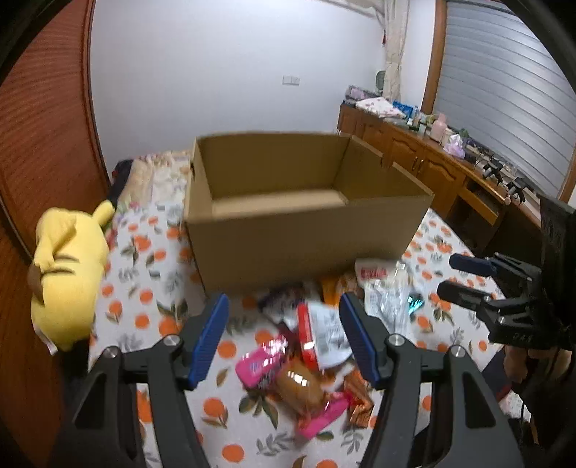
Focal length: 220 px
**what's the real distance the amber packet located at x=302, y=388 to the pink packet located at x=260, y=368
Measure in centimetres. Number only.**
5.1

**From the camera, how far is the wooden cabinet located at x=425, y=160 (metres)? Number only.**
1.313

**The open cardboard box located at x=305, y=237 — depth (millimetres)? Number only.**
223

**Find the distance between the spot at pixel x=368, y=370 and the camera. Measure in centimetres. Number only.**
7.0

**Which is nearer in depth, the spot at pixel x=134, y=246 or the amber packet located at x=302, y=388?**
amber packet located at x=302, y=388

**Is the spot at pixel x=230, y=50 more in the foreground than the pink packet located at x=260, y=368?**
no

